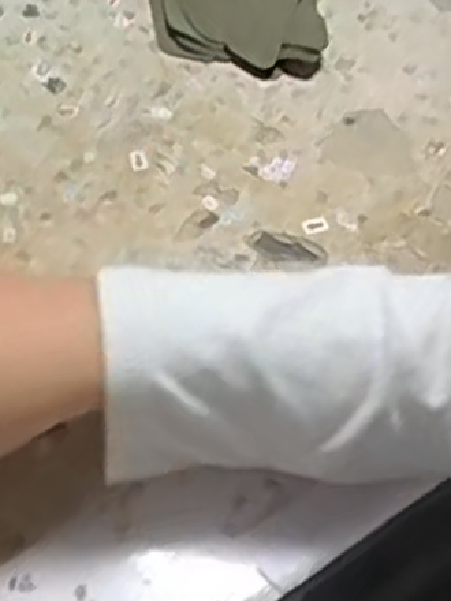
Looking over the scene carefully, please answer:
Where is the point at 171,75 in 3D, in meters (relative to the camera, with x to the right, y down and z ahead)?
(-0.027, -0.111, 0.485)

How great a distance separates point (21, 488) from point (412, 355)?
0.15 metres

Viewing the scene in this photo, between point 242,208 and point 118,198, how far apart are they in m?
0.06

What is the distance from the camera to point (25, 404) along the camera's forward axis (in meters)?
0.30

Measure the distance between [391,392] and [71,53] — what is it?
255 millimetres

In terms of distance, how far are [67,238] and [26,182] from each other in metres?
0.04

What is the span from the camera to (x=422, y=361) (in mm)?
329

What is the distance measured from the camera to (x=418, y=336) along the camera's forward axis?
0.33 m

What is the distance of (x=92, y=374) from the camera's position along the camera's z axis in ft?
1.00

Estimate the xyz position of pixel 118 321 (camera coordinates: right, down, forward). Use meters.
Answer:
(-0.034, 0.007, 0.311)

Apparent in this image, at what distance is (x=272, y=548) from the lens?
36.9cm

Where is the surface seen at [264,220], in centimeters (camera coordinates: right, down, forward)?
(1.7, -3.6, 44.4)

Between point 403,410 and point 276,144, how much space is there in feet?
0.58

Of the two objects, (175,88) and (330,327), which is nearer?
(330,327)

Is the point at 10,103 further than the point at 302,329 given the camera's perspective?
Yes

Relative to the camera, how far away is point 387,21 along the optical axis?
1.703 ft

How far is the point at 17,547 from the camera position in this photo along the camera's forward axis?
352mm

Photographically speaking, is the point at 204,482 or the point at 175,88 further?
the point at 175,88

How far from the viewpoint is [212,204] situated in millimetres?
446

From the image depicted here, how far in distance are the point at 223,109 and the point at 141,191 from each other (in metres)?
0.06

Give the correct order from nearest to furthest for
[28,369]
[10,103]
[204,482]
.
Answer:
[28,369], [204,482], [10,103]

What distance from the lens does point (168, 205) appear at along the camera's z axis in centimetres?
44.3

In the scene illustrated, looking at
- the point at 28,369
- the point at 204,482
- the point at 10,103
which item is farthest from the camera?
the point at 10,103
